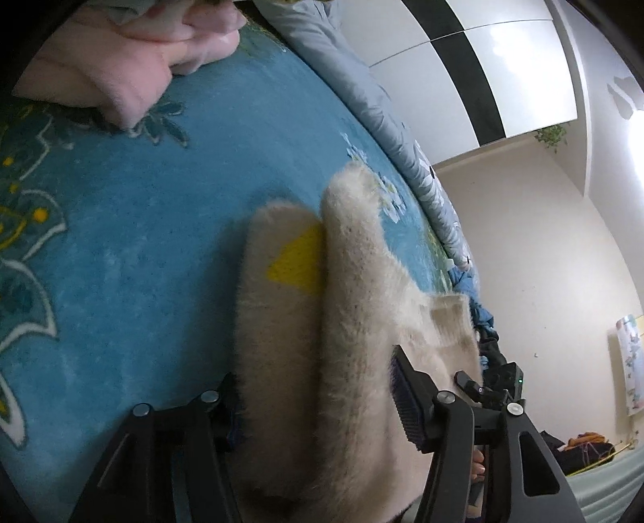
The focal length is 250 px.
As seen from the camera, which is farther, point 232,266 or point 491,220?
point 491,220

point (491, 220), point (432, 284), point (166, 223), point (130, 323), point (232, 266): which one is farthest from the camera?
point (491, 220)

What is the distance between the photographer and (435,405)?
0.07m

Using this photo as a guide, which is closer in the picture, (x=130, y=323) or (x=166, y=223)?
(x=130, y=323)

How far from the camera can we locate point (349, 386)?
0.282 feet

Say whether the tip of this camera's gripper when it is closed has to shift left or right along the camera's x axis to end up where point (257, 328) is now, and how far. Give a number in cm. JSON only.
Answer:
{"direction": "left", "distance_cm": 2.7}

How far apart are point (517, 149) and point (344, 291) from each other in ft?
12.37

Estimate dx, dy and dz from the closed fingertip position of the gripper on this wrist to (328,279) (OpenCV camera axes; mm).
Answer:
(2, -37, -22)

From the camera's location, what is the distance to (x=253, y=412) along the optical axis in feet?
0.28

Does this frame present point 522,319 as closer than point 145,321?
No

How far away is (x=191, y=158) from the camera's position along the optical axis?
4.58 inches

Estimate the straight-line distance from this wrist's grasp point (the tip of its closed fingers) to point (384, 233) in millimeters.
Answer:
270

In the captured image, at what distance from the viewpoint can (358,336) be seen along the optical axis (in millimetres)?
94

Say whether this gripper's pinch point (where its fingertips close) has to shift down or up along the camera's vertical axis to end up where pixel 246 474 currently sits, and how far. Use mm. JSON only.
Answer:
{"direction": "down", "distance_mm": 46}

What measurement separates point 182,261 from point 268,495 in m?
0.11

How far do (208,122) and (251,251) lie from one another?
10.8 centimetres

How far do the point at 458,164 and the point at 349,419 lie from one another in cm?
354.2

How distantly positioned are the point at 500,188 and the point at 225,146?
319.3 centimetres

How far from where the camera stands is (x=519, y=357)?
168.2cm

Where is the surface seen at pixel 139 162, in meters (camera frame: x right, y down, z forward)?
(-0.092, -0.061, 0.088)

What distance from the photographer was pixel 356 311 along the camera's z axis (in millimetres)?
97

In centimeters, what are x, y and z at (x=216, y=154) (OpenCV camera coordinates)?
(-6.9, -8.3, 13.4)

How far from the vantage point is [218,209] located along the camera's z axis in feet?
0.42

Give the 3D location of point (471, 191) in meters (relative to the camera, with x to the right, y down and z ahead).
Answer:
(1.782, -1.120, 2.469)

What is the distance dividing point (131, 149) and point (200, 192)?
0.162 feet

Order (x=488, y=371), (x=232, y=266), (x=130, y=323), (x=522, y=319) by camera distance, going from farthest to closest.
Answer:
(x=522, y=319)
(x=488, y=371)
(x=232, y=266)
(x=130, y=323)

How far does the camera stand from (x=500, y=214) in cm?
218.8
